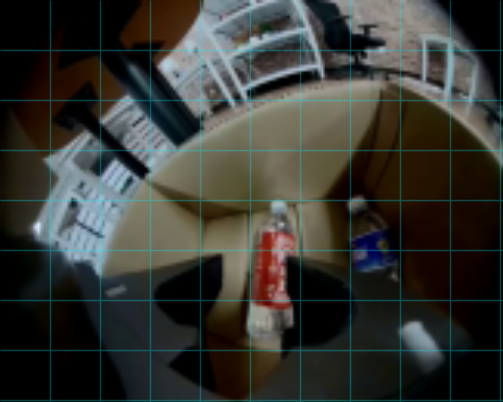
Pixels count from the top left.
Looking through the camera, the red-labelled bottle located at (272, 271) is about 15 cm away.
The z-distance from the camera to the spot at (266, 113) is 11 cm.
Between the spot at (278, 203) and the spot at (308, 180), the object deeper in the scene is the spot at (278, 203).
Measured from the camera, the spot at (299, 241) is 21 cm away.
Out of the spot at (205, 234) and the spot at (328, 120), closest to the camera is the spot at (328, 120).
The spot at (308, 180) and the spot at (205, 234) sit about 29 cm from each other.
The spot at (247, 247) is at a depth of 24 cm.
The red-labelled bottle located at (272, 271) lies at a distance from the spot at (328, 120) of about 20 cm.
